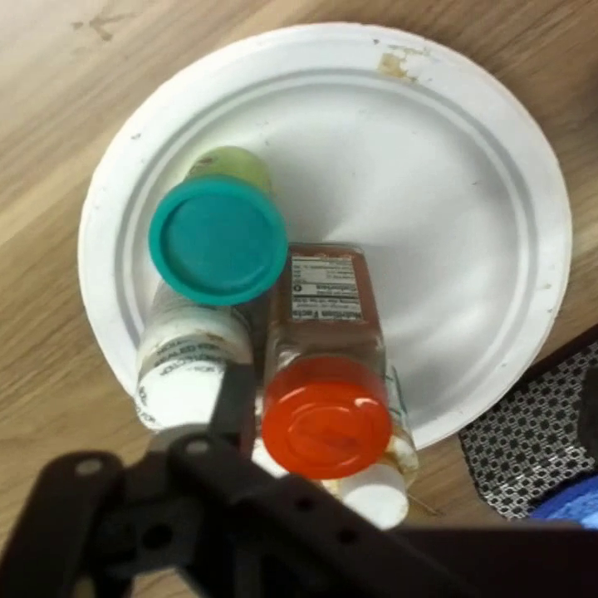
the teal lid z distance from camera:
22.5 centimetres
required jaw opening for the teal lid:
5.0 centimetres
